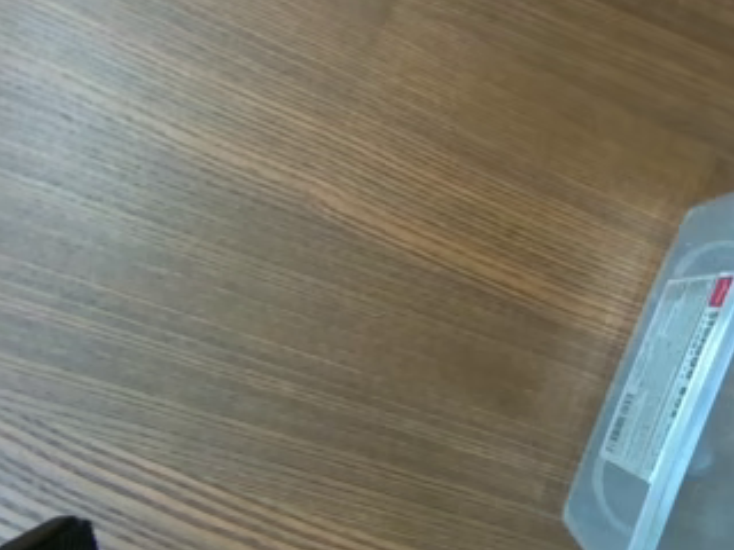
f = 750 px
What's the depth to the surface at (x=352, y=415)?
32.0 centimetres.
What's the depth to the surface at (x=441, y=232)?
32.4 centimetres.
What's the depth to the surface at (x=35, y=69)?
31.6 centimetres.
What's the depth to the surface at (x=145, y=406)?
31.6 centimetres.
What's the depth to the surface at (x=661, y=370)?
27.6 centimetres.
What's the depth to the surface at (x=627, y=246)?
32.9 centimetres.
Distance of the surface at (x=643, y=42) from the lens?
33.1 centimetres.
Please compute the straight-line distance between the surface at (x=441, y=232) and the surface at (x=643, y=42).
13.0 centimetres.
